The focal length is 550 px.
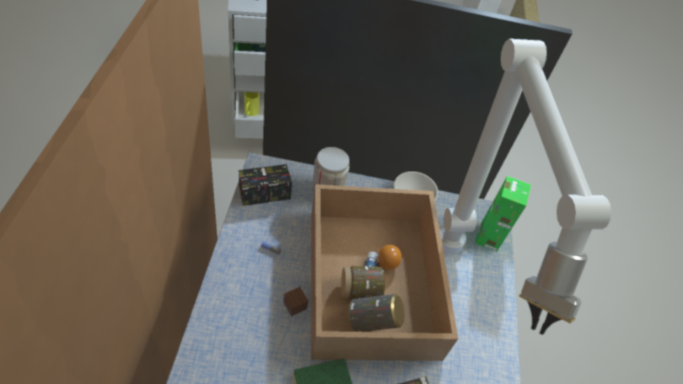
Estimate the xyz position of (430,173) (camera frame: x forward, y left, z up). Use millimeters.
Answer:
(1852, -298, 63)

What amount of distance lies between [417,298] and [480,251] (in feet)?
0.782

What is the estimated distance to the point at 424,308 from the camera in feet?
4.346

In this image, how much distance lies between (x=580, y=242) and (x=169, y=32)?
85.4 cm

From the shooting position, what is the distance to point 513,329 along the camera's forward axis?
132.2 cm

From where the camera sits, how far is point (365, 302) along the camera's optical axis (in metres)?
1.222

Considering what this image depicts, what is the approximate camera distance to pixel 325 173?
1.395 m

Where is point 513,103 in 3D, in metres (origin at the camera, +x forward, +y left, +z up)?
(1.116, -0.349, 0.180)

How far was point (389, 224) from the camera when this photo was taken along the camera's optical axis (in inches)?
57.88

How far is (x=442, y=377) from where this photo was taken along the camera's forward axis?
122.5cm

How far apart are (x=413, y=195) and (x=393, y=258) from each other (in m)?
0.173

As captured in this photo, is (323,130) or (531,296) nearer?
(531,296)

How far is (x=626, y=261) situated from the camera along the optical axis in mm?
2505

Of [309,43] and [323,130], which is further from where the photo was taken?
[323,130]

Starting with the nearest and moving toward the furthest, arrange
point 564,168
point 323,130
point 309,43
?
point 564,168
point 309,43
point 323,130

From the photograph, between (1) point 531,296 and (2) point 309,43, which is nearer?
(1) point 531,296

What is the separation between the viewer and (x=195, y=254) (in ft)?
5.479

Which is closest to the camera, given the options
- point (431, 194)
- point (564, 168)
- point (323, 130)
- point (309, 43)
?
point (564, 168)

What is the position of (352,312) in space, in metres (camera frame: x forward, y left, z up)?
(1.221, -0.025, -0.267)

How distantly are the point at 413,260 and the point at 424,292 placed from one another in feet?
0.304

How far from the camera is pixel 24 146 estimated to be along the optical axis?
2478 mm

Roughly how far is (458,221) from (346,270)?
0.306 metres

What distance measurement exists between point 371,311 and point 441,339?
0.160 metres
